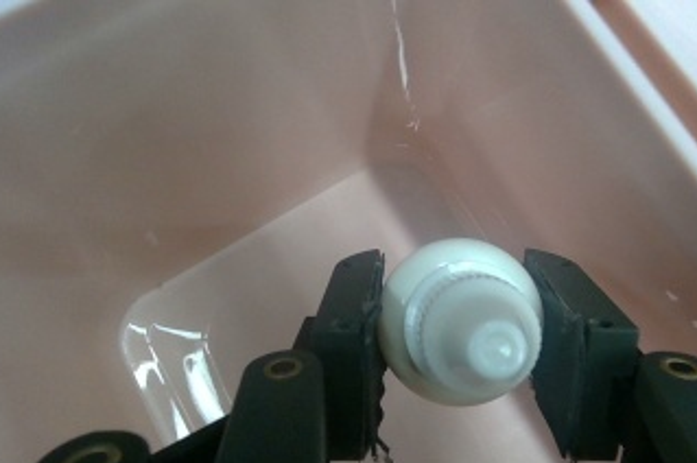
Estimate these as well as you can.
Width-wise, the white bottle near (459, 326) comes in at 0.027 m.
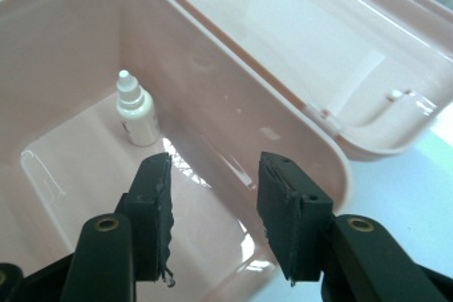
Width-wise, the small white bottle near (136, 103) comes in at 0.028 m.
